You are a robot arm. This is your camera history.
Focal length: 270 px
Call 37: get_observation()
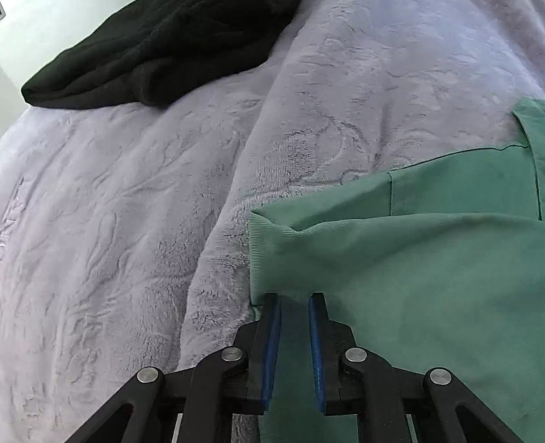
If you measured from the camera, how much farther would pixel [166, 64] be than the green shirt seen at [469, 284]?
approx. 11.7 cm

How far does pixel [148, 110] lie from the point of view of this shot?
approx. 24.0 cm

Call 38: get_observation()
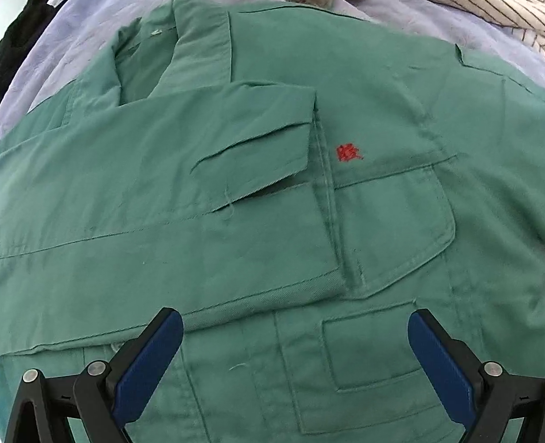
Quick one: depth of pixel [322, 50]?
approx. 17.2 cm

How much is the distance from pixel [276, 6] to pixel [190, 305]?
approx. 23.6 cm

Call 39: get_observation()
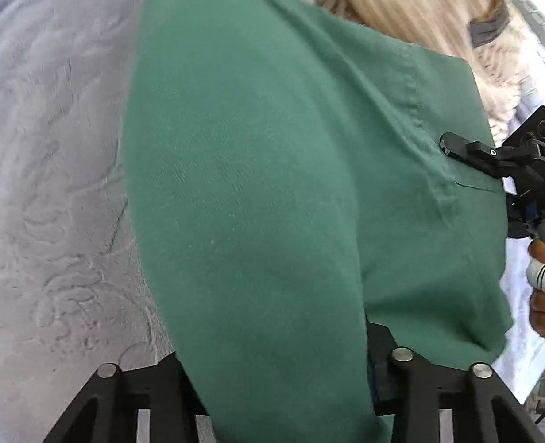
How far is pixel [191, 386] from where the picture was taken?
approx. 7.0 cm

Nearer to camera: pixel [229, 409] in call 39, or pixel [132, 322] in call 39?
pixel [229, 409] in call 39

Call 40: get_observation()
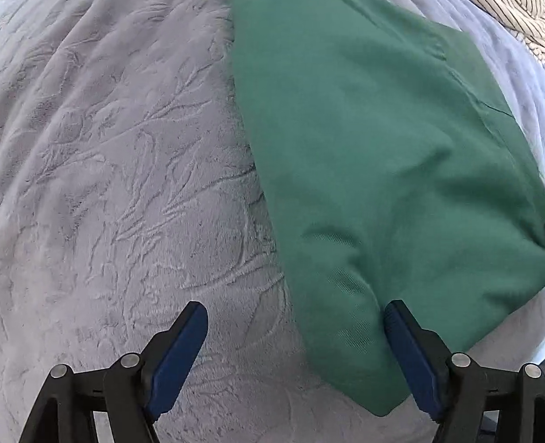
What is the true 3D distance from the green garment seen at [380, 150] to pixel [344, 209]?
approx. 4.4 cm

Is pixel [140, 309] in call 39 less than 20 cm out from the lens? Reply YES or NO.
YES

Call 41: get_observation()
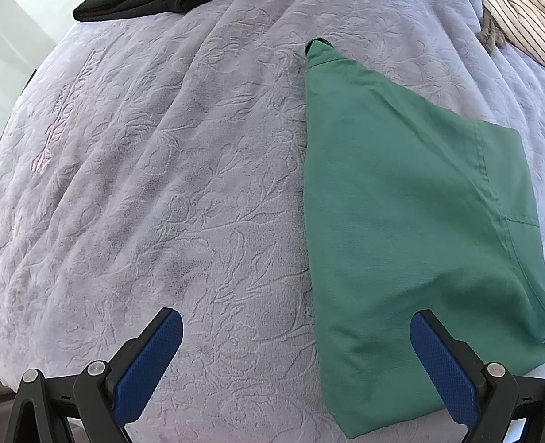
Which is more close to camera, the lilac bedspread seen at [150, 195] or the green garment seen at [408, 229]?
the green garment

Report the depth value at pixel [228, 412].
approx. 20.7 cm

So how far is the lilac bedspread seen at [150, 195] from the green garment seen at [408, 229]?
approx. 26.1 cm

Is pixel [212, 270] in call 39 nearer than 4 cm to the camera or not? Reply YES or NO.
NO

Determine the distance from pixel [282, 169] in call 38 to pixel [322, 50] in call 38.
approx. 10.2 cm

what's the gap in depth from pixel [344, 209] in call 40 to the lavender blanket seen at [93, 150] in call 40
approx. 3.0 cm

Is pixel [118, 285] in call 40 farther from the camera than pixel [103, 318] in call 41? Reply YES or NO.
NO

